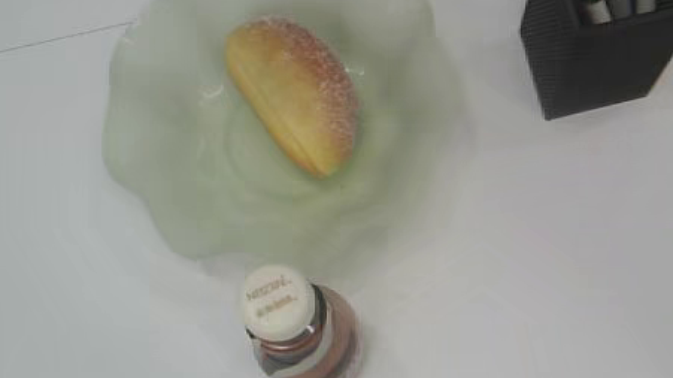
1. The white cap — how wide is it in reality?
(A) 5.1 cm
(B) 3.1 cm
(B)
